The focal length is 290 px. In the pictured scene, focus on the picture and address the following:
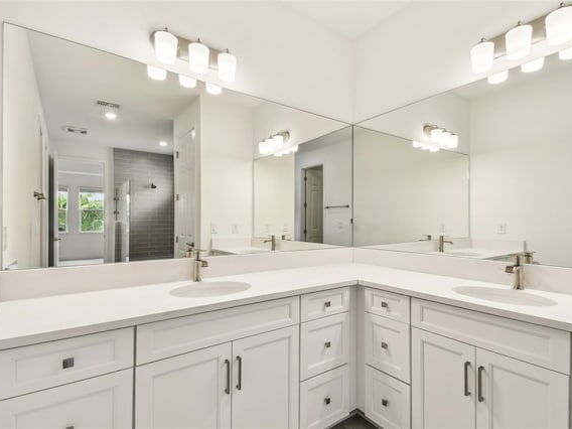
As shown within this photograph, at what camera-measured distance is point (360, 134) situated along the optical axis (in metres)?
2.49

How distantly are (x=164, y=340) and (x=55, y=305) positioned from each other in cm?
48

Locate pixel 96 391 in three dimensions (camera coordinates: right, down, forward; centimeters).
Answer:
(-63, 59, 98)

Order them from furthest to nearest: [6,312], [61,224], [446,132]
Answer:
[446,132] > [61,224] > [6,312]

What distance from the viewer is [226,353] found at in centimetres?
125

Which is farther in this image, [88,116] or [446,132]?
[446,132]

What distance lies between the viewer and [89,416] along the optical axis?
0.97 meters

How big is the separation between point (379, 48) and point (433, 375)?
231cm

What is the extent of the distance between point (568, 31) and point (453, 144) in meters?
0.71

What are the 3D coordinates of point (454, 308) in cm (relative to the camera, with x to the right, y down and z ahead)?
(76, 42, 129)

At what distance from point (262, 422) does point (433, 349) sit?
868 millimetres

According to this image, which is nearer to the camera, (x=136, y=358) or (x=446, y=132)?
(x=136, y=358)

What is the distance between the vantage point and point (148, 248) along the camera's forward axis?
5.22ft

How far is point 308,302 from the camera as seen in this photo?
1.52 meters

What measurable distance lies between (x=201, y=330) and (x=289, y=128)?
5.08 feet

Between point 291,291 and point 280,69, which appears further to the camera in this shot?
point 280,69

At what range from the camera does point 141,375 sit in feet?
3.46

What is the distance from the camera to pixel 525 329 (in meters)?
1.08

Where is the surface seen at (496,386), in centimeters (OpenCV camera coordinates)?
(85, 69, 115)

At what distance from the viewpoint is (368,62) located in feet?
7.98

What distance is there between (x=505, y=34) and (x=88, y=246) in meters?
2.47

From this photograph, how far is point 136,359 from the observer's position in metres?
1.05

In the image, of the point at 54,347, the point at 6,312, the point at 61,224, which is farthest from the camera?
the point at 61,224
